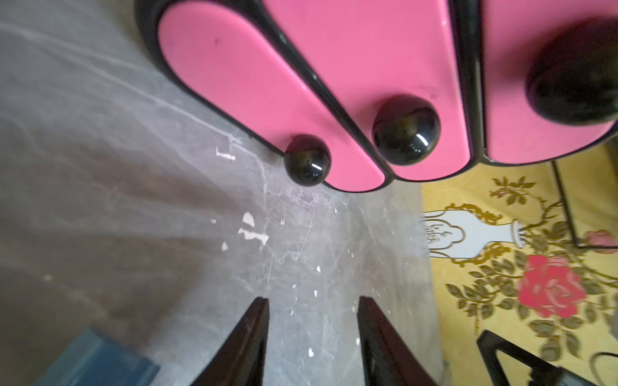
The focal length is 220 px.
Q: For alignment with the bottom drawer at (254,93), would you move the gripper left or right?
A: left
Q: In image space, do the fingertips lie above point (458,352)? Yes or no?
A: yes
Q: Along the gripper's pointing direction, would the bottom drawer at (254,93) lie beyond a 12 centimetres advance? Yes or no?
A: no
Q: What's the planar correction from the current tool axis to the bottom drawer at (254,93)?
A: 2.8 centimetres to the left, 7.9 centimetres up
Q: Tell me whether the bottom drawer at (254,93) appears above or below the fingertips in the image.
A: above
